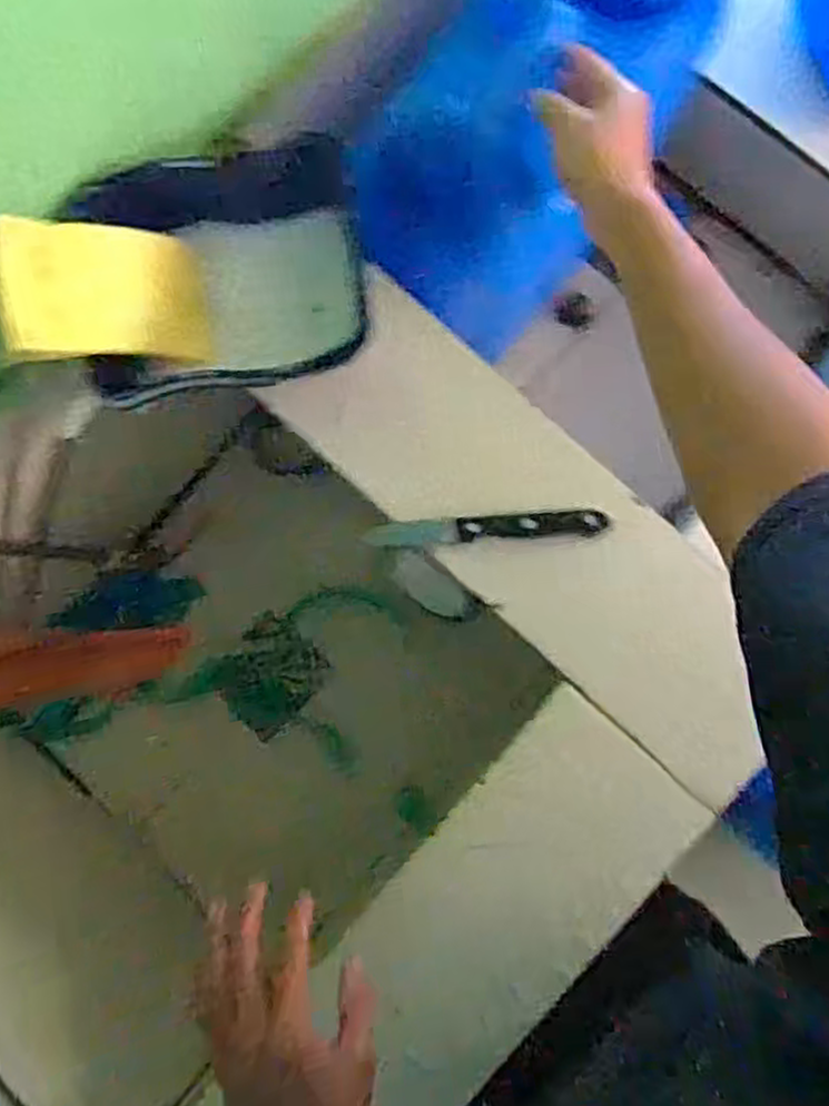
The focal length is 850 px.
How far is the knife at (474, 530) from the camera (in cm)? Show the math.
Edges: (368, 538), (610, 519)
Physical size parallel to the image plane ~ 17.8 cm
Size in the image = sqrt((610 - 368)**2 + (538 - 519)**2) = 243 px
Distance = focal length * physical size / size in the image = 850 * 17.8 / 243 = 62.3 cm
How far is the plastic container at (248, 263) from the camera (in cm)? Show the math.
Edges: (55, 218), (344, 168)
Physical size parallel to the image plane ~ 20.8 cm
Size in the image = sqrt((344 - 55)**2 + (218 - 168)**2) = 293 px
Distance = focal length * physical size / size in the image = 850 * 20.8 / 293 = 60.3 cm
